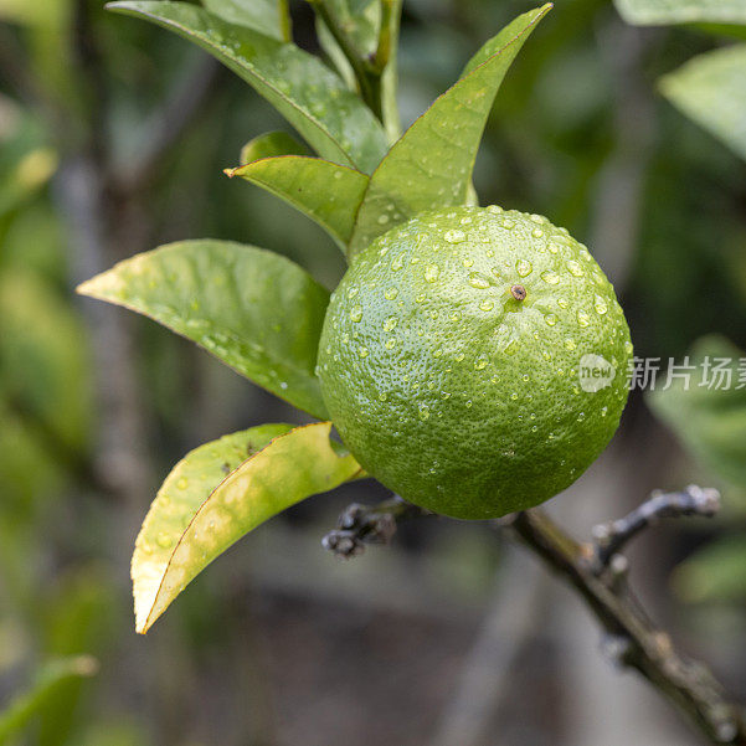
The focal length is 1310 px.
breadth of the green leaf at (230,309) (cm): 2.3
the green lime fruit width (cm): 5.6
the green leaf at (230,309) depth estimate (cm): 26.6
